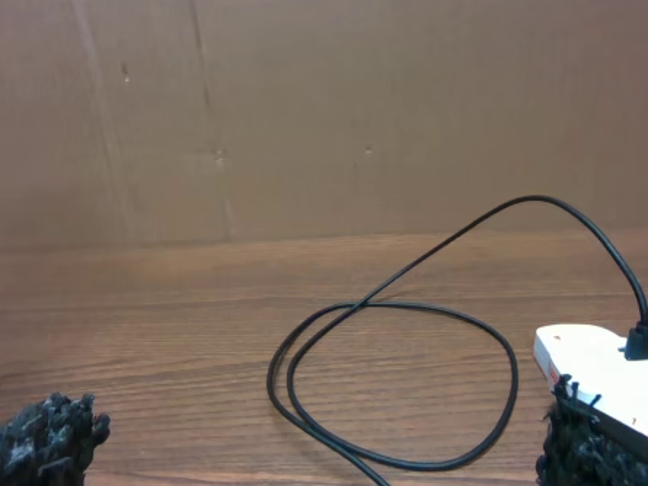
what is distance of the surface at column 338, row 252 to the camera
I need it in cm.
60.0
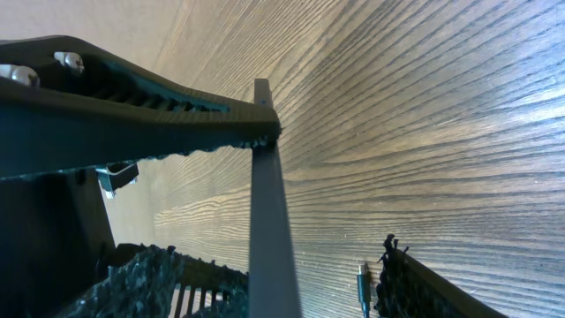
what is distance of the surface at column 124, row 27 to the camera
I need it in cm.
59.0
